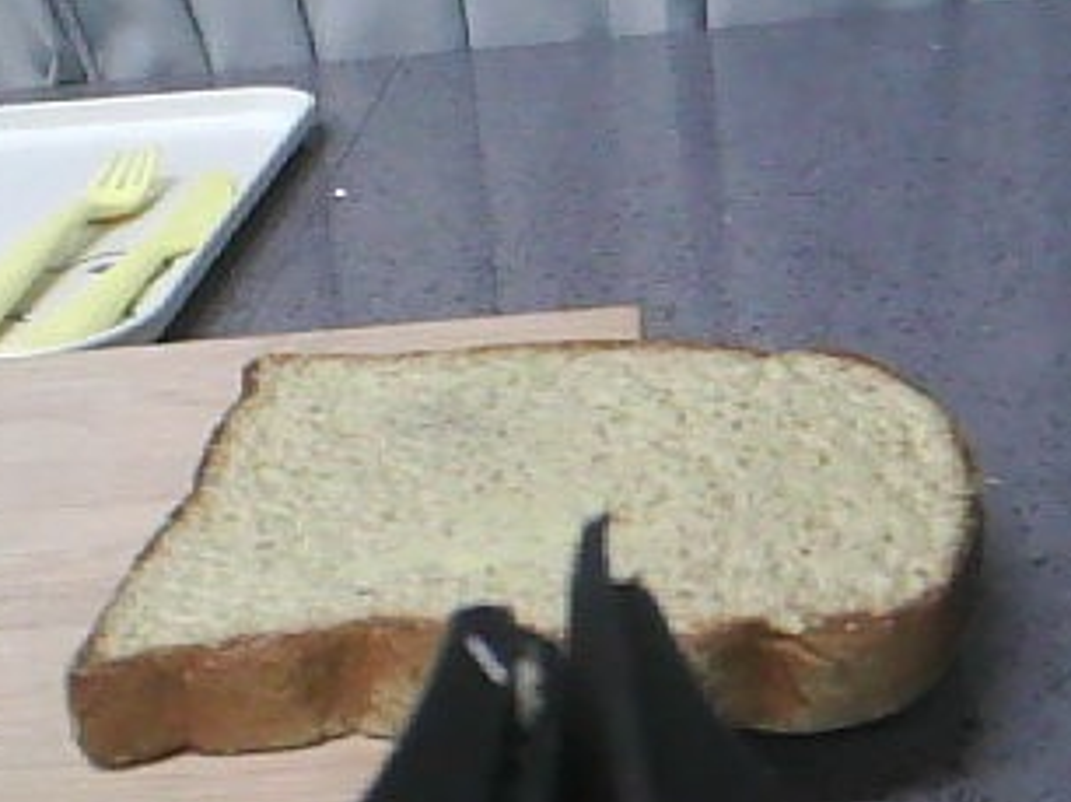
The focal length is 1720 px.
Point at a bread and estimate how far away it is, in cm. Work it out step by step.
Pixel: (789, 492)
Edges: (134, 563), (976, 521)
Apparent size = √((976 - 134)² + (563 - 521)²) = 843 px
Real size ≈ 14.0 cm
Depth = focal length · real size / apparent size = 1720 · 14.0 / 843 = 28.6 cm
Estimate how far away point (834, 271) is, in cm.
47.7
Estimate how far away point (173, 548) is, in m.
0.295
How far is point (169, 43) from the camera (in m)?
0.793
